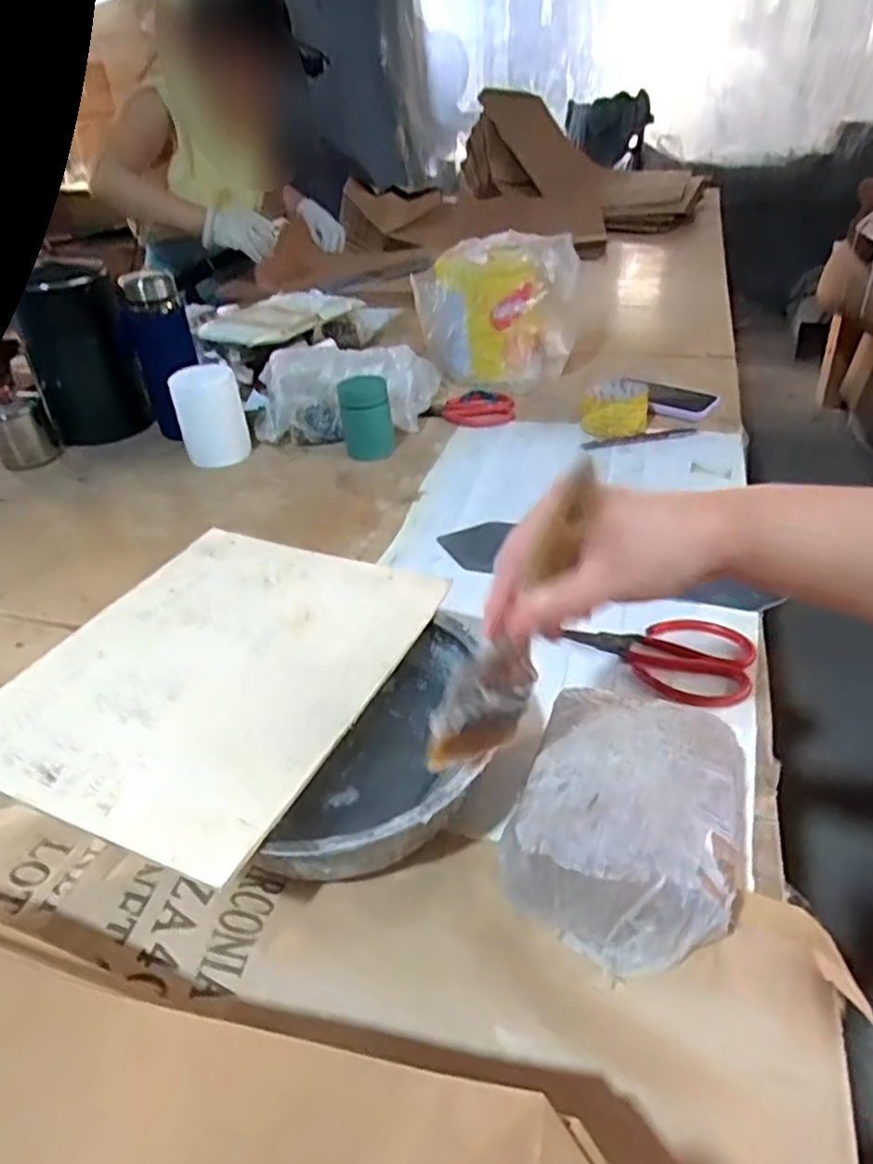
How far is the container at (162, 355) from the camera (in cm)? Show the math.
Opposite edges: (138, 271), (181, 440)
Real size parallel to the image plane ~ 23.4 cm
Size in the image = sqrt((181 - 138)**2 + (440 - 271)**2) = 174 px
Focal length ~ 720 px
Depth = focal length * real size / size in the image = 720 * 23.4 / 174 = 96.8 cm
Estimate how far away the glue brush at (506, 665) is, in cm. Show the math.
Opposite edges: (596, 479), (431, 771)
Real size parallel to the image plane ~ 16.7 cm
Size in the image = sqrt((596 - 431)**2 + (771 - 479)**2) = 335 px
Depth = focal length * real size / size in the image = 720 * 16.7 / 335 = 35.9 cm
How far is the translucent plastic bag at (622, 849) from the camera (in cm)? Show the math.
Opposite edges: (622, 694), (622, 977)
Real size parallel to the image plane ~ 16.7 cm
Size in the image = 977 - 694 = 283 px
Depth = focal length * real size / size in the image = 720 * 16.7 / 283 = 42.5 cm
